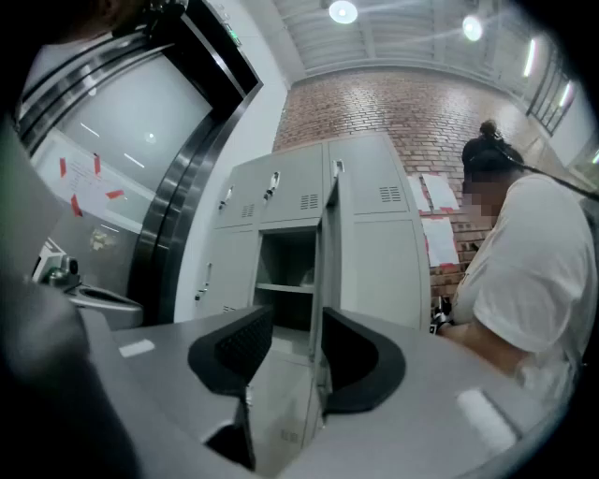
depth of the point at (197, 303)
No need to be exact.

21 inches

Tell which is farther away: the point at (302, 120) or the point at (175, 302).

the point at (302, 120)

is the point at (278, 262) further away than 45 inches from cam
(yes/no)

no

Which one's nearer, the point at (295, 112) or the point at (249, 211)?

the point at (249, 211)

